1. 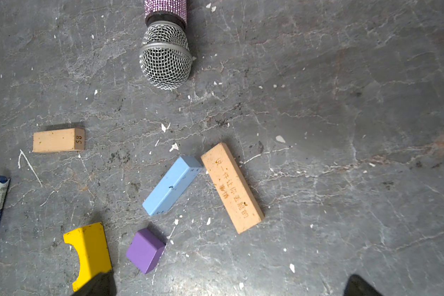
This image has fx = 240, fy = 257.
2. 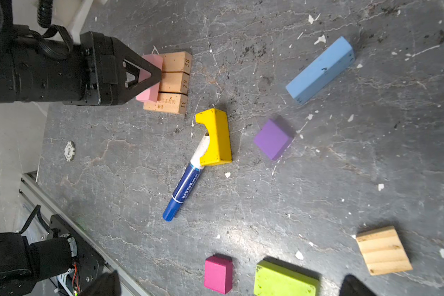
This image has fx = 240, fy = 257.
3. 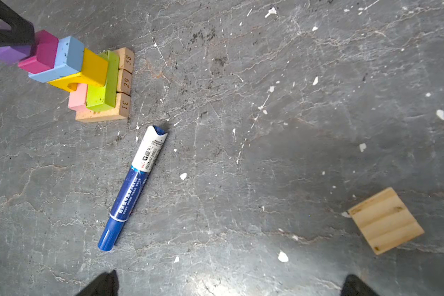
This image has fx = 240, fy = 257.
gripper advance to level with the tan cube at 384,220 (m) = 0.051
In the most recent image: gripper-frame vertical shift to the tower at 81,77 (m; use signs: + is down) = -0.042
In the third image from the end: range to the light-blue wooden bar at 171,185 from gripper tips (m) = 0.134
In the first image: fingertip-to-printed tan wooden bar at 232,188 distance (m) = 0.119
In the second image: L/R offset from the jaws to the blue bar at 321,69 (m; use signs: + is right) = 0.083
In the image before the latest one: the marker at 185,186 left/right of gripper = left
